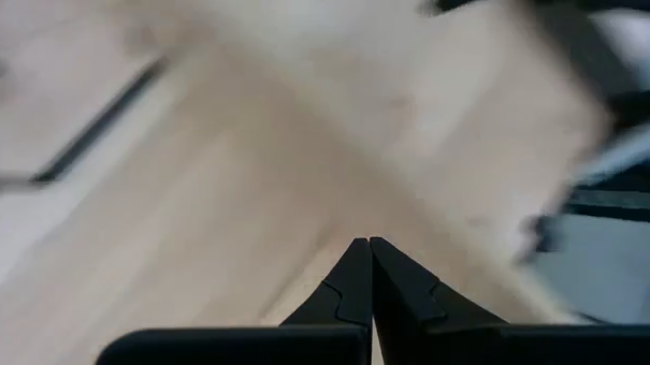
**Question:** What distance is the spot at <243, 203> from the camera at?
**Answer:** The camera is 33.4 centimetres from the spot at <243, 203>.

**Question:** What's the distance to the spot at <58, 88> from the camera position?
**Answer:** I'd say 29.1 centimetres.

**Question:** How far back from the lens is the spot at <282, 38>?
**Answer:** The camera is 34.4 centimetres from the spot at <282, 38>.

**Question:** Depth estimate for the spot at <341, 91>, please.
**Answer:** It's 36.1 centimetres away.

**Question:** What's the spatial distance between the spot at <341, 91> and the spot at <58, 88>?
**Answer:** About 24.8 centimetres, straight-line.

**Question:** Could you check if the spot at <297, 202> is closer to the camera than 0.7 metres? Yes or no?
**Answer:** yes

